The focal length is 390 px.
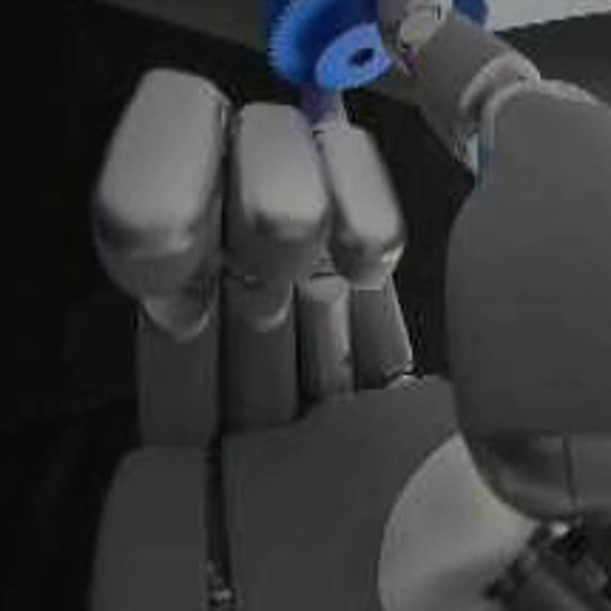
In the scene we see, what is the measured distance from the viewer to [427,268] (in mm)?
1209

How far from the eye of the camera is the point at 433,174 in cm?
118.1

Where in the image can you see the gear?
(333, 9)

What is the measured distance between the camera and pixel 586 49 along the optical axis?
0.226 m

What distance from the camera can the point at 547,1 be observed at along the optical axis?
6.20 inches

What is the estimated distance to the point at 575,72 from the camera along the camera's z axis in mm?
286
